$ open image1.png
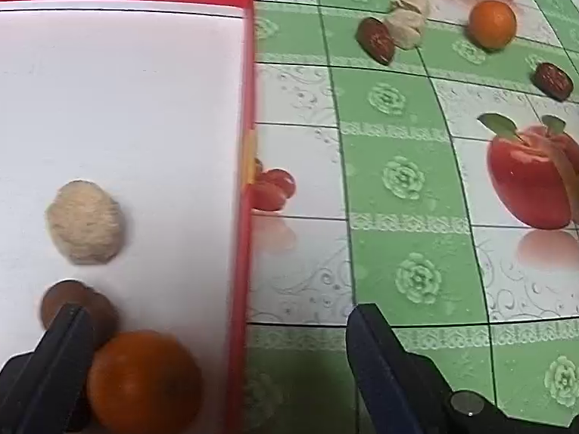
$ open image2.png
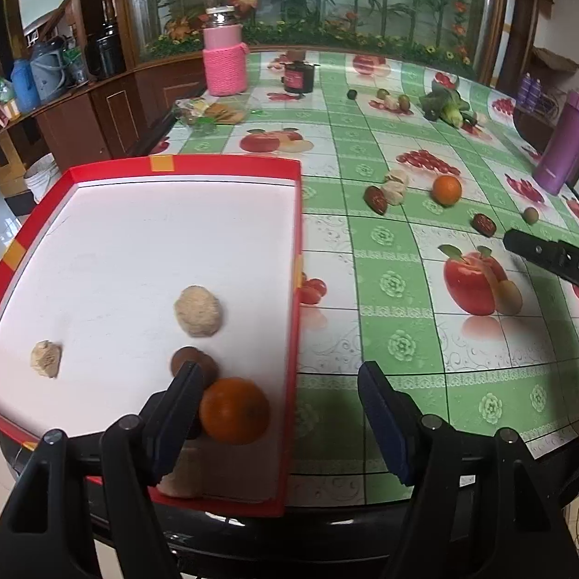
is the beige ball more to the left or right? left
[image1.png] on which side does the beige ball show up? left
